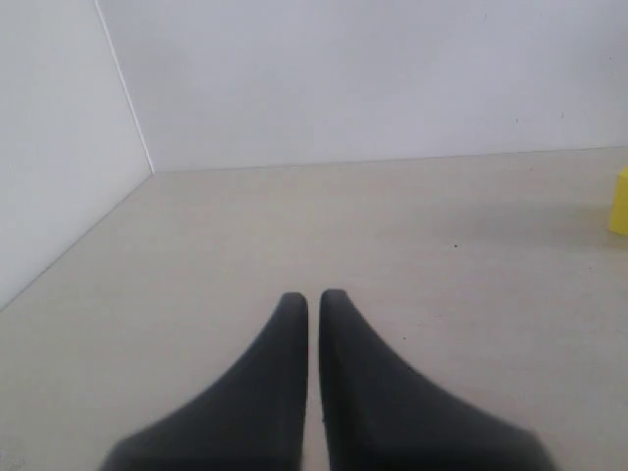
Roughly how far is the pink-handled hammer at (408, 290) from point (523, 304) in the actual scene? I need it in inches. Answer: There isn't a pink-handled hammer in this view.
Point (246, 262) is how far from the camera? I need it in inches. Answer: 20.2 in
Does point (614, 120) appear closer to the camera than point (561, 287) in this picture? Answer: no
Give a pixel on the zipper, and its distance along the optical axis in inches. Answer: I can't spot any zipper.
